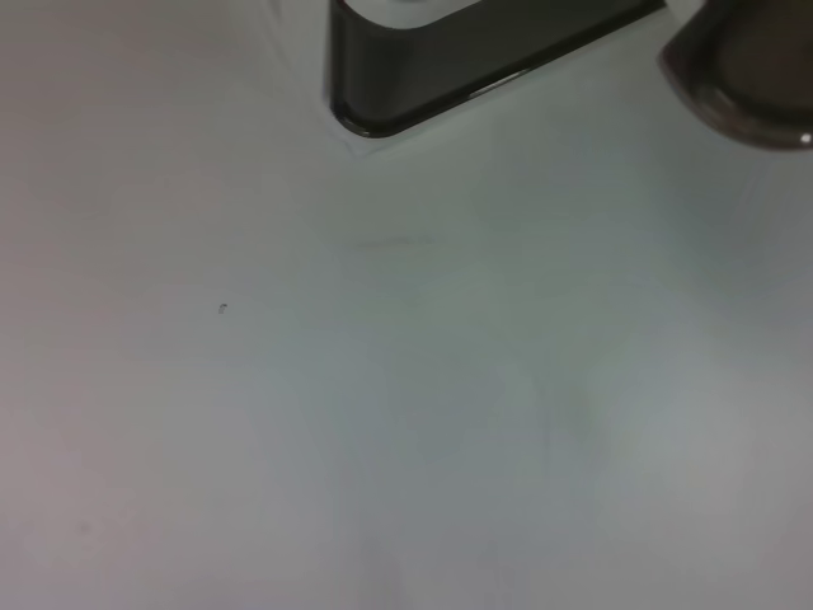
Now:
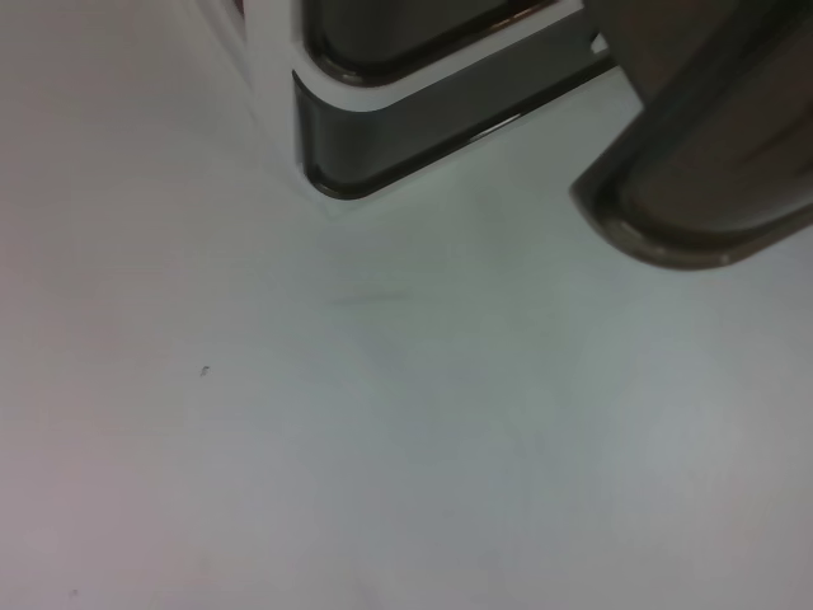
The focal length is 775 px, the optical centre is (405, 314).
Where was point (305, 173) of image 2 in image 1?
[331, 107]
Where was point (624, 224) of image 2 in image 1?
[716, 91]
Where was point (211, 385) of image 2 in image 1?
[226, 324]
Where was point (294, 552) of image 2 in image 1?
[304, 497]
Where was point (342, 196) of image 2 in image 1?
[368, 134]
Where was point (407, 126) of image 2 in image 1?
[442, 55]
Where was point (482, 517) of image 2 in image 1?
[497, 470]
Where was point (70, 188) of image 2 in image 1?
[88, 115]
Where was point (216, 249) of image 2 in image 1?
[236, 184]
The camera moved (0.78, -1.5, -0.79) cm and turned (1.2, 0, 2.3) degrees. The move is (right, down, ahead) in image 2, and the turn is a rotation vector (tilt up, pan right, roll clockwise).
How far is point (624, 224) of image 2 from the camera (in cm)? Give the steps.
Match in image 1: (716, 91)
Lens distortion: small
Corrected for the turn = (716, 91) rotated by (-1.2, 0, -2.3) degrees = (705, 96)
Parallax in y = 96 − 224 = -128 px
Pixels from centre = 96 − 314 = -218 px
Depth = (focal length × move down − pixels from centre × move ahead) ÷ parallax = (775 × (-1.5) − (-218) × (-0.79)) ÷ (-128) = (-1162.5 − 172.22) ÷ (-128) = -1334.72 ÷ (-128) = 10.4 cm
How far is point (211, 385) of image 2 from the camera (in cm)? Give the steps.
Match in image 1: (226, 324)
Lens distortion: small
Corrected for the turn = (226, 324) rotated by (-1.2, 0, -2.3) degrees = (227, 347)
Parallax in y = 347 − 385 = -38 px
Pixels from centre = 347 − 314 = 33 px
Depth = (focal length × move down − pixels from centre × move ahead) ÷ parallax = (775 × (-1.5) − 33 × (-0.79)) ÷ (-38) = (-1162.5 − (-26.07)) ÷ (-38) = -1136.43 ÷ (-38) = 29.9 cm
